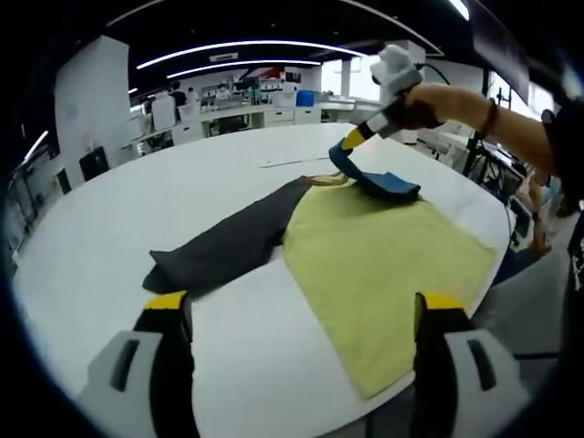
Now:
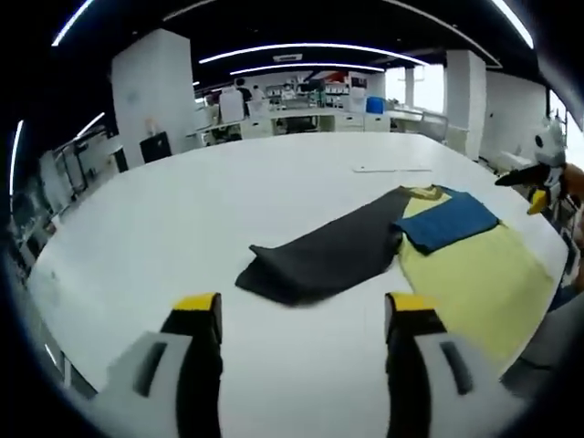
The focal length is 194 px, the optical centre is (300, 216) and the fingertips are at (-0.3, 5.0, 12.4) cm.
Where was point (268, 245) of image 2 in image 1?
[166, 248]
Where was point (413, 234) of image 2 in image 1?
[301, 222]
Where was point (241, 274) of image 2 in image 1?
[146, 277]
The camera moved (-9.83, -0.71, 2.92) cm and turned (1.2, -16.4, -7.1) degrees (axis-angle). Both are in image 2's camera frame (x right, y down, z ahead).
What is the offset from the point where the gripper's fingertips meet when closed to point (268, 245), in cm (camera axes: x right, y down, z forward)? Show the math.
Same point in image 1: (166, 248)
Lens distortion: too large to triangulate
Depth ≈ 30.7 cm
Right of the camera ≈ -5.2 cm
Down from the camera ≈ 4.7 cm
From the fingertips = (right, down, depth) - fingertips = (-5.2, 4.7, 30.7) - (-0.3, 5.0, 12.4) = (-4.9, -0.3, 18.3) cm
Between the fingers? no
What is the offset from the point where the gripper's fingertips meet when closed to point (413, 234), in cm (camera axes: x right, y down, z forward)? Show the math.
Same point in image 1: (301, 222)
Lens distortion: too large to triangulate
Depth ≈ 28.1 cm
Right of the camera ≈ 18.7 cm
Down from the camera ≈ 3.0 cm
From the fingertips = (right, down, depth) - fingertips = (18.7, 3.0, 28.1) - (-0.3, 5.0, 12.4) = (19.0, -2.0, 15.7) cm
Between the fingers? no
